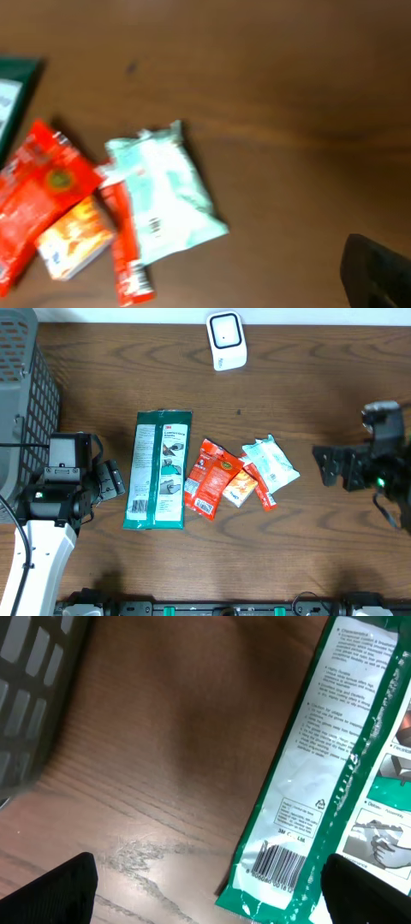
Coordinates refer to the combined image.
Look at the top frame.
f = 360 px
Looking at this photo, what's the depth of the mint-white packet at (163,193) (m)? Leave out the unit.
0.348
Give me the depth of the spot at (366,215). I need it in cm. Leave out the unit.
34.9
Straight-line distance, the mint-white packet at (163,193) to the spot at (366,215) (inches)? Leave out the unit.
7.4
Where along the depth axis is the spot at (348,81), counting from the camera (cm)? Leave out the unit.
39.0
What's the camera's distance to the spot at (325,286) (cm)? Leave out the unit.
33.5
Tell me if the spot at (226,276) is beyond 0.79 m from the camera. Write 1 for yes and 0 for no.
0
